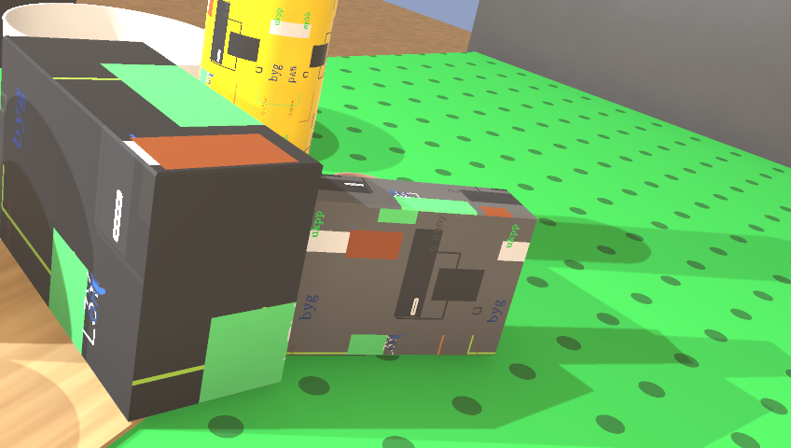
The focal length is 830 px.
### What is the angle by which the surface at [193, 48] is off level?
Roughly 82°.

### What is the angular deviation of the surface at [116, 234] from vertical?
Roughly 0°.

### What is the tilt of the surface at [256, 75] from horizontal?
Roughly 90°.

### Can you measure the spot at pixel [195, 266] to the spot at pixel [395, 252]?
Roughly 8 cm.

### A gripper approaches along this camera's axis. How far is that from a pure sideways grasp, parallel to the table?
Roughly 23°.

